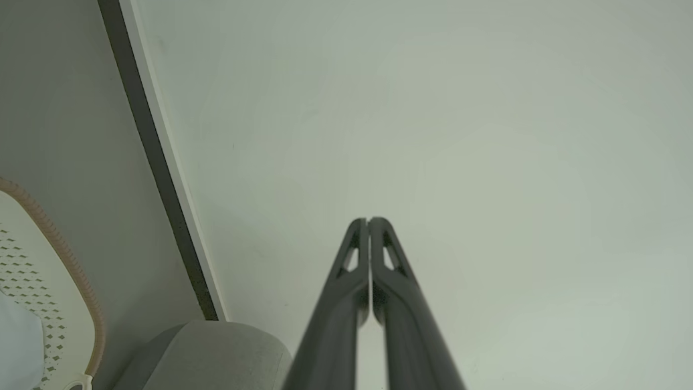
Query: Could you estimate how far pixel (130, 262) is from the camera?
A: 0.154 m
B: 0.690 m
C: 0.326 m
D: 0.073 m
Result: B
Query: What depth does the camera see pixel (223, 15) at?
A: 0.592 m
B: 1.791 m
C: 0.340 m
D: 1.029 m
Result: A
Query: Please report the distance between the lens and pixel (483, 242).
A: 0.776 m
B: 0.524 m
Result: A
